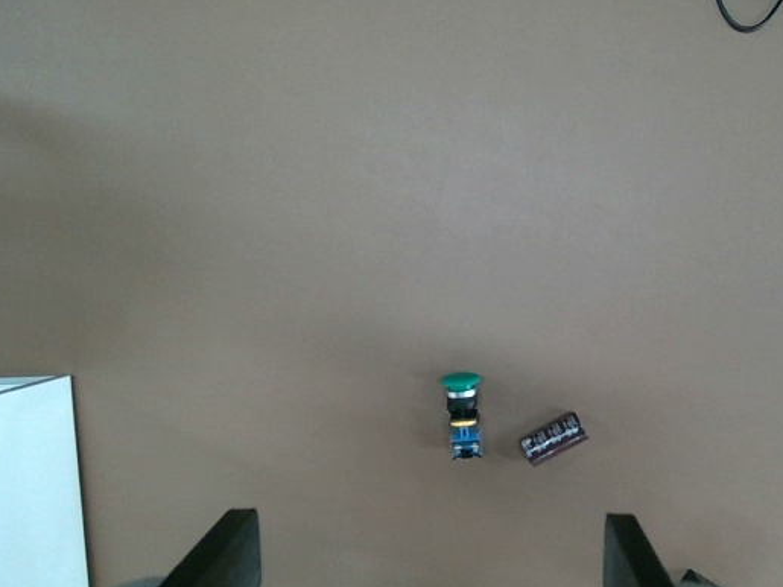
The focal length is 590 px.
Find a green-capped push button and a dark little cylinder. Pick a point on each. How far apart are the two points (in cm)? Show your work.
Green-capped push button: pixel (462, 417), depth ≈ 55.7 cm
Dark little cylinder: pixel (554, 438), depth ≈ 56.8 cm
Offset across the image ≈ 9.0 cm
Depth offset = 56.8 - 55.7 = 1.1 cm
Straight-line distance = √(offset across the image² + depth offset²) = √(9.0² + 1.1²) = 9.1 cm
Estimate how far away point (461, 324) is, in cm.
58.2
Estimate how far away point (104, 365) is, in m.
0.593
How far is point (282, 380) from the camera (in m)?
0.591
